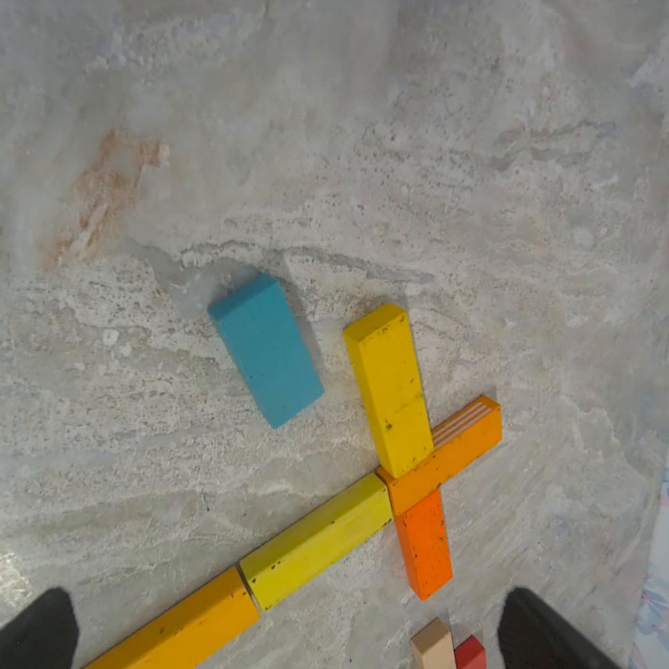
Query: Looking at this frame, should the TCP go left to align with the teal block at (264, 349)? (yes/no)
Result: Yes
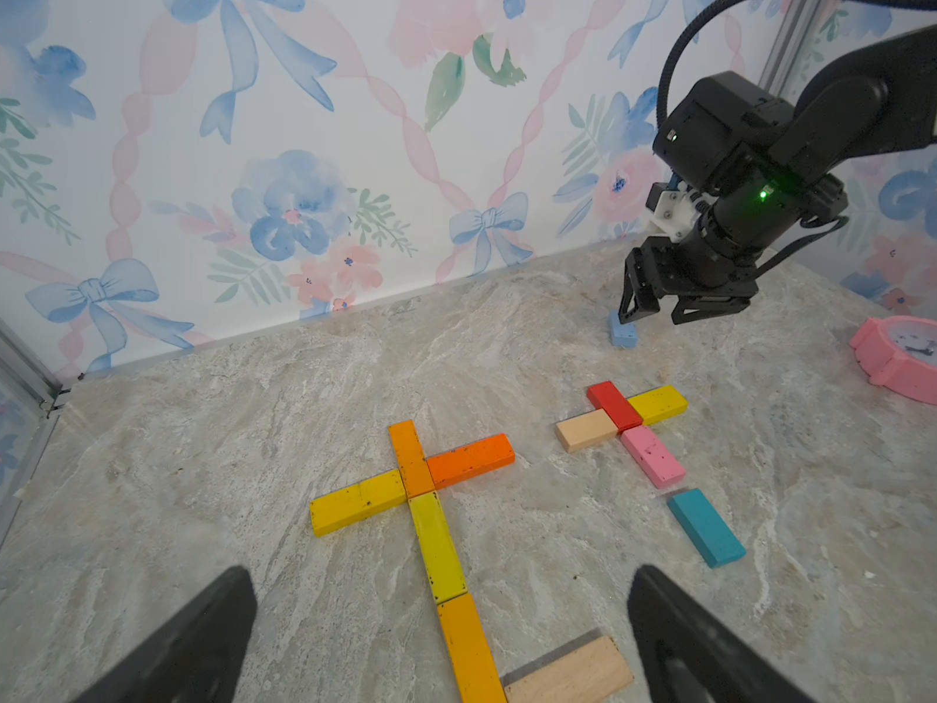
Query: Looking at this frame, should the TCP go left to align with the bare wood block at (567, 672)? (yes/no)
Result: No
